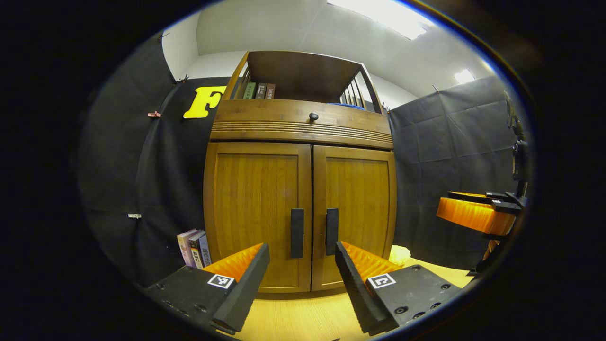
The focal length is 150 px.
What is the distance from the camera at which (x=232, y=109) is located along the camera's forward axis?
38.0cm

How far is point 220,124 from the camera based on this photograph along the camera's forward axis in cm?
36.5

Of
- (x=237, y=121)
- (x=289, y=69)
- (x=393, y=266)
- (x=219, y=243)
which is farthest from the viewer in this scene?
(x=289, y=69)

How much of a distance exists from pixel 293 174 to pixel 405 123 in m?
1.343

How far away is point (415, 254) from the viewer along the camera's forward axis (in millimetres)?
769

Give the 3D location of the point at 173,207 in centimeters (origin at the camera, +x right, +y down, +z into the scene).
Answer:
(-72.3, 22.3, 61.9)

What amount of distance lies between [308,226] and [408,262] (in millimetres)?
639

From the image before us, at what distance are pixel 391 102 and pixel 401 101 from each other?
0.292 metres

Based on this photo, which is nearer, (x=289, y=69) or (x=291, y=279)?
(x=291, y=279)

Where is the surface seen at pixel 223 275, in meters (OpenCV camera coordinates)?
(-0.055, 0.082, 0.072)

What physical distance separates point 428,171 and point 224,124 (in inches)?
51.76

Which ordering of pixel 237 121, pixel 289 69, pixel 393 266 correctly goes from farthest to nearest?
pixel 289 69
pixel 237 121
pixel 393 266

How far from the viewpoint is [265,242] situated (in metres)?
0.351

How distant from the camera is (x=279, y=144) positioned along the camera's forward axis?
1.266 feet

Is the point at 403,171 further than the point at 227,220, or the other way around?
the point at 403,171

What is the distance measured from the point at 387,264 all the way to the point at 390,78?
3.021 m

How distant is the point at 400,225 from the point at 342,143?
1105mm

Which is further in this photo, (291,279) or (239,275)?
(291,279)

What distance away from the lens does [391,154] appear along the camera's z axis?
433mm

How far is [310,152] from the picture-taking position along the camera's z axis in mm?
398

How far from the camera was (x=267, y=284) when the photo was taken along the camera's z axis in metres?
0.335

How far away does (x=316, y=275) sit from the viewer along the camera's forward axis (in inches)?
14.15

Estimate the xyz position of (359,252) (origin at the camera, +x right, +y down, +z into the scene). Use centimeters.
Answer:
(5.3, 8.3, 11.4)
